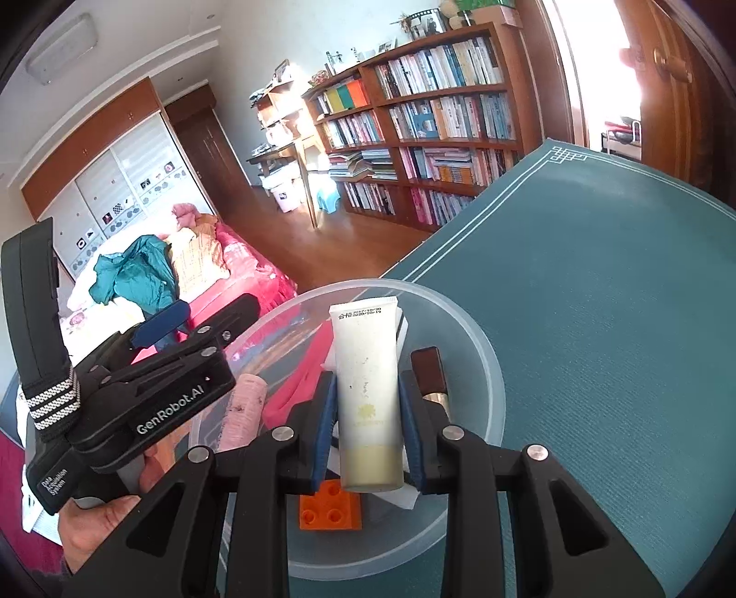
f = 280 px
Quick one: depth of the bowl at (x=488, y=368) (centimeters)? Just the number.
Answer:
14.6
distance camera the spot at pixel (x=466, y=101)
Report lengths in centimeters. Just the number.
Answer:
90.6
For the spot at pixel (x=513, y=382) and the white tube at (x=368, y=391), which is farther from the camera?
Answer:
spot at pixel (x=513, y=382)
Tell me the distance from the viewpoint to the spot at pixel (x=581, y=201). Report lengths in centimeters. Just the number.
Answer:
25.1
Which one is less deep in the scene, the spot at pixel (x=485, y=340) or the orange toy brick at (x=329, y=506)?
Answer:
orange toy brick at (x=329, y=506)
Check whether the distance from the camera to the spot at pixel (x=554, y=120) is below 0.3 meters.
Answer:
nope
